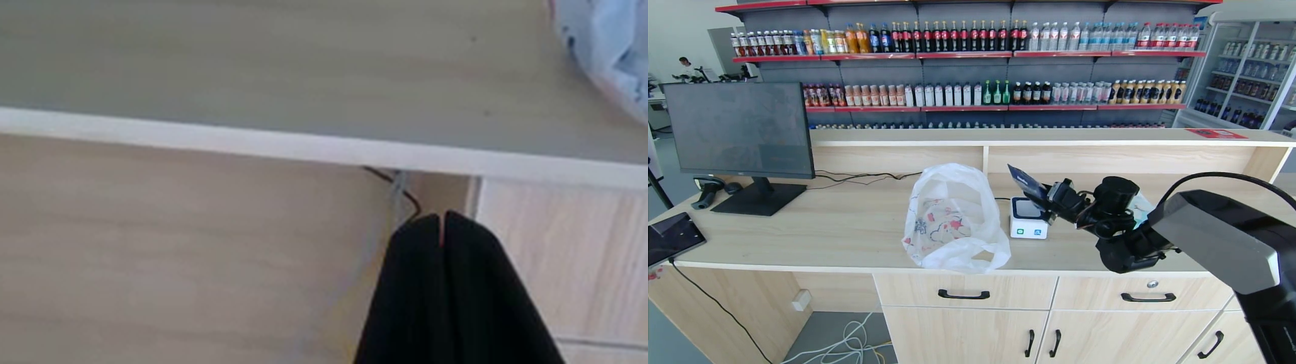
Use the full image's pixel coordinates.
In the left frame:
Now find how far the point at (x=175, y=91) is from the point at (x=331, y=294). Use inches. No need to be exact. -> 29
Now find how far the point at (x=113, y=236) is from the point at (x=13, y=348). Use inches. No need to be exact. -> 12
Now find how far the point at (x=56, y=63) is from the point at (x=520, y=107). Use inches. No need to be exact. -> 12
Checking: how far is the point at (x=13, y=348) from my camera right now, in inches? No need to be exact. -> 52
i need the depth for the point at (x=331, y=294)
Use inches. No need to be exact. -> 47
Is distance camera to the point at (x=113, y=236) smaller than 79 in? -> yes
